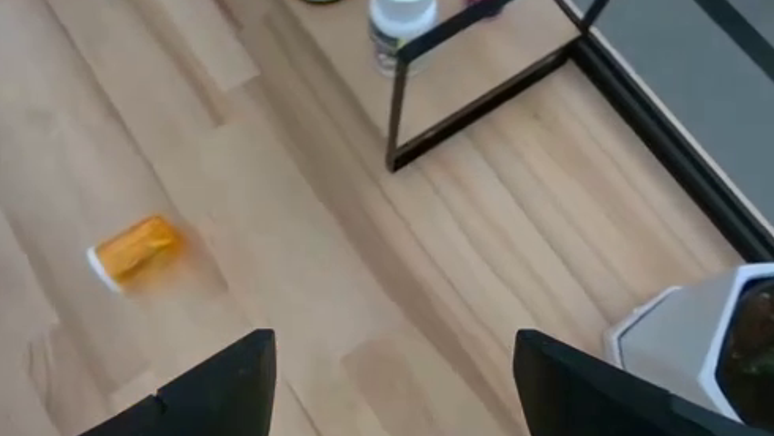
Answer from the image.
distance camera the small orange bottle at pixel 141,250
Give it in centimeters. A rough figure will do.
43cm.
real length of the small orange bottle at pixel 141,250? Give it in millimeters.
71mm.
